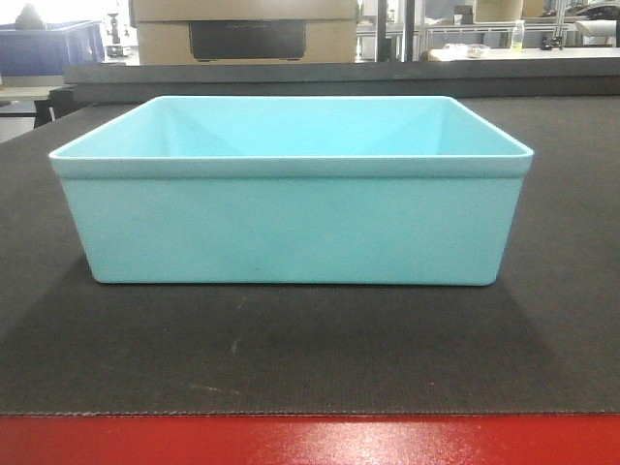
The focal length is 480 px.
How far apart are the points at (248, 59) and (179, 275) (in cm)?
82.0
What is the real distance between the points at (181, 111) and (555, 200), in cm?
41.7
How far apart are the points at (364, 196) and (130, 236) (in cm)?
16.7
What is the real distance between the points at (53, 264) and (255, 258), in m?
0.178
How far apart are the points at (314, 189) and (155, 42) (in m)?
0.898
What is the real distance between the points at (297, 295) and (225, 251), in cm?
6.1
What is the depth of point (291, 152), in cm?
54.1
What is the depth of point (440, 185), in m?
0.313
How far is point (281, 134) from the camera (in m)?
0.535
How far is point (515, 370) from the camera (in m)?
0.267
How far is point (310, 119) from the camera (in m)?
0.529
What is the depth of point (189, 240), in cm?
33.8
